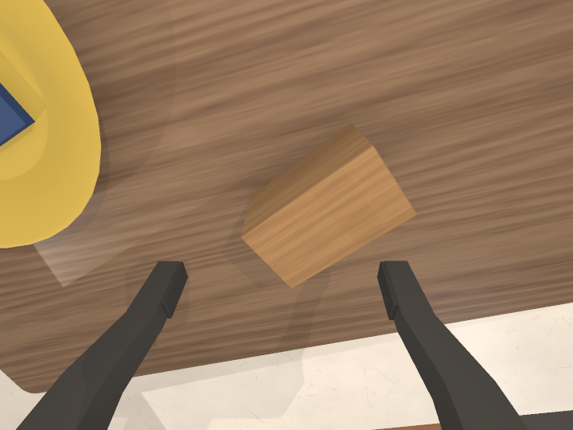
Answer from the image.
Q: The block near <325, 208> is how far from the camera? Round it. Say it as you would aloud.
A: Thirteen centimetres
Q: dist pixel <380, 154> to the block near <325, 208>? Round it. Say it as you would aloud.
A: Six centimetres
Q: So is pixel <117, 266> further from the camera than 10 centimetres, would you say?
A: Yes
Q: Pixel <303, 12> — depth? Round it. Say it as you would aloud.
A: Fourteen centimetres
